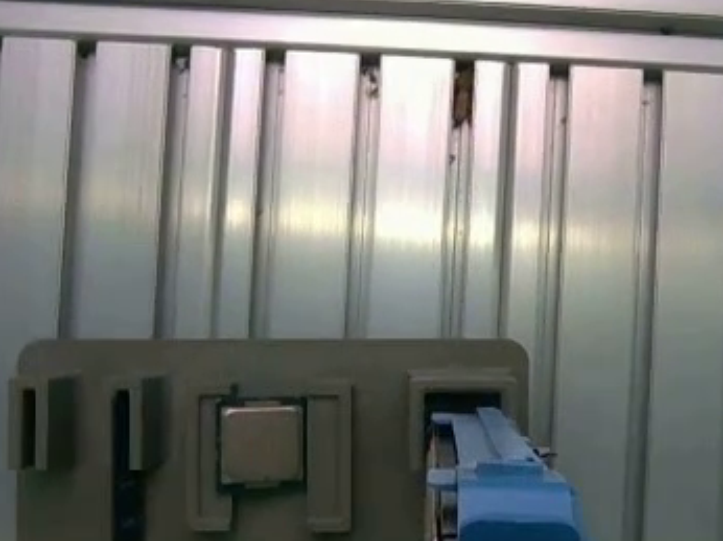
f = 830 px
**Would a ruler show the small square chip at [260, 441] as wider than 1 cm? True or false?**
True

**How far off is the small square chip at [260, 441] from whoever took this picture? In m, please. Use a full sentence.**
The small square chip at [260, 441] sits 0.327 m from the camera.

